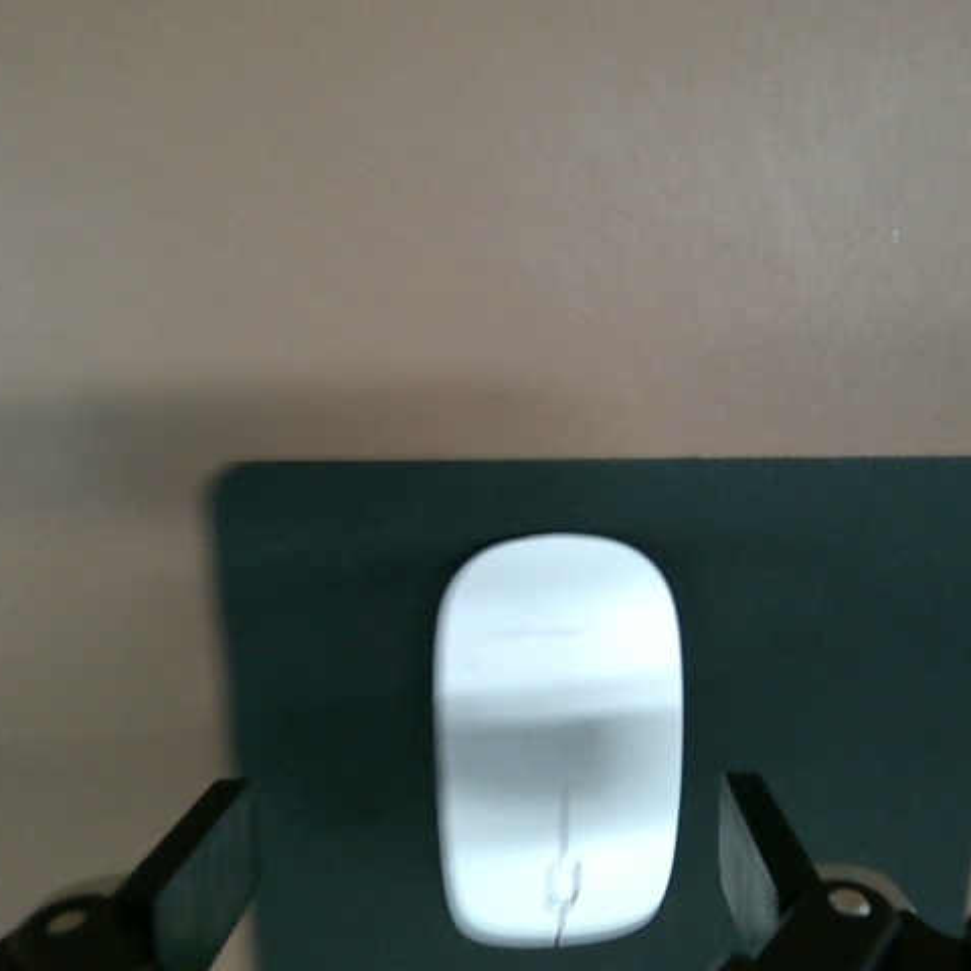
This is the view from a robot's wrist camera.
[INFO] gripper lateral delta to the mouse: 14 millimetres right
[INFO] remaining end effector advance to the mouse: 22 millimetres
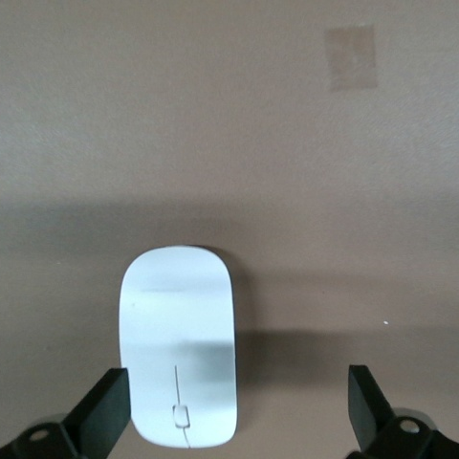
[INFO] gripper lateral delta to the mouse at column 179, row 346: 32 millimetres left
[INFO] remaining end effector advance to the mouse at column 179, row 346: 20 millimetres
